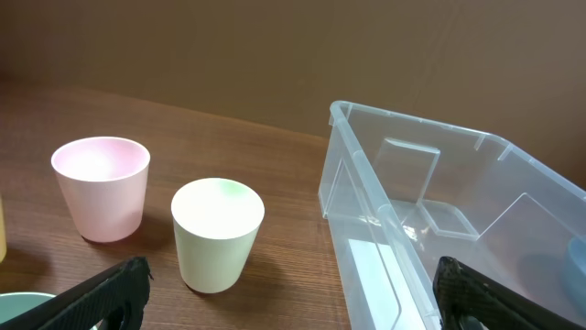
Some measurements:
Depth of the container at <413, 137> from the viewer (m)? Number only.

0.442

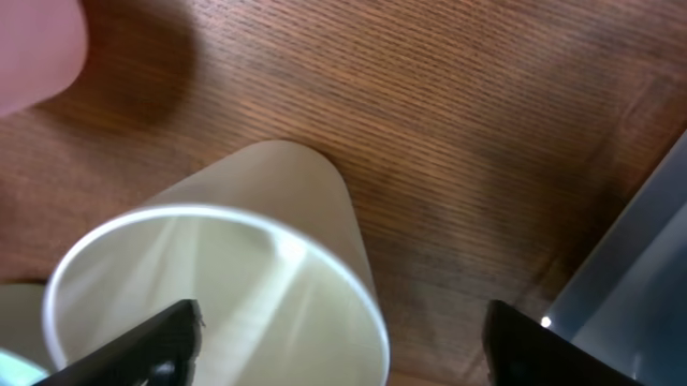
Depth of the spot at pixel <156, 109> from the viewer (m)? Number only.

0.140

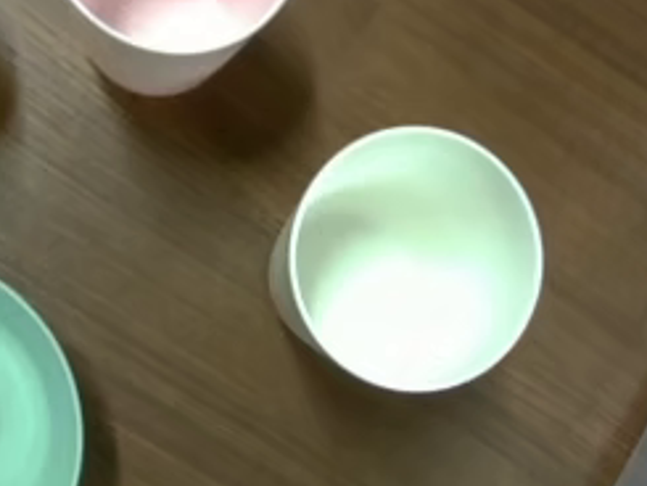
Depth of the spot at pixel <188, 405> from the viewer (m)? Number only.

0.314

